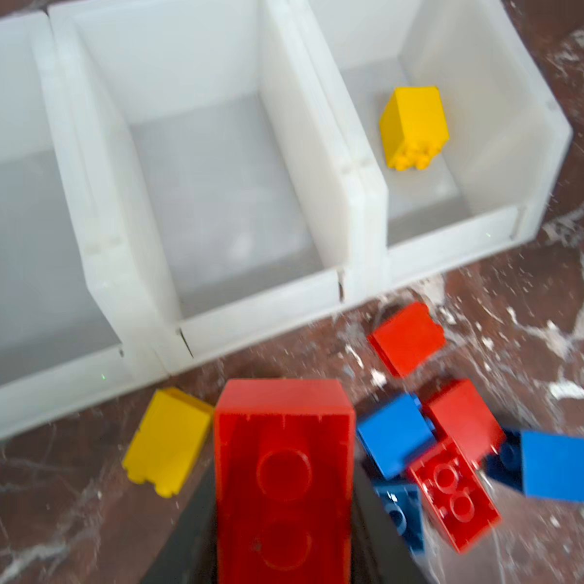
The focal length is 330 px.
Prompt: In this photo, which edge of the yellow lego located at (162,453) faces toward the blue lego located at (396,436): left or right?
Response: right

Prompt: Moving the red lego located at (285,422) and the blue lego located at (396,436) only sideways so that one eclipses the other as seen from the camera, which gets eclipsed, the red lego located at (285,422) or the blue lego located at (396,436)?
Response: the blue lego

Prompt: For a narrow frame that holds only half the photo, right or left, which half should go in so the yellow lego located at (162,453) is excluded?
Response: right

Prompt: In a mirrored copy of this image, which would be further left, the blue lego located at (396,436) or the red lego located at (285,422)?
Response: the blue lego

